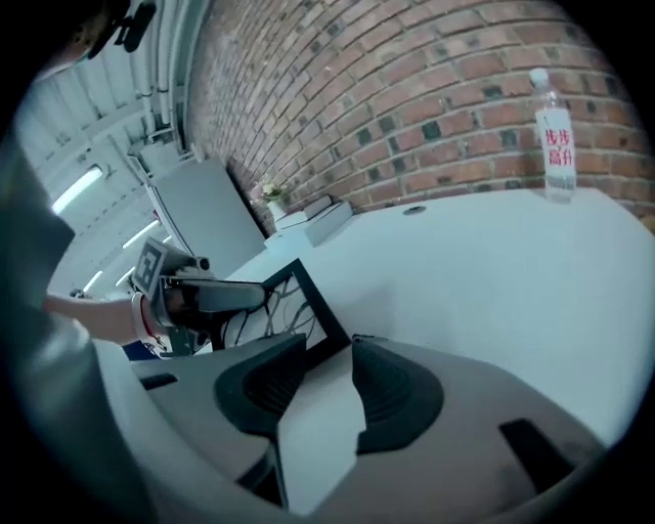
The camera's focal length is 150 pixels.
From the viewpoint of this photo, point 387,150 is 15in away.
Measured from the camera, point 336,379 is 4in away.
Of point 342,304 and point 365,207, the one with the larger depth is point 365,207.
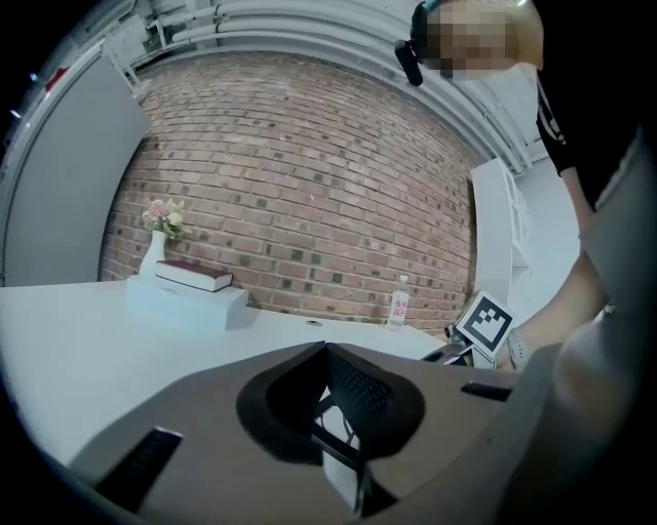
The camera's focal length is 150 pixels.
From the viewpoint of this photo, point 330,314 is 25in away.
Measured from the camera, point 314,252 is 24in away.
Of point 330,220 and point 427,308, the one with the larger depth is point 427,308.
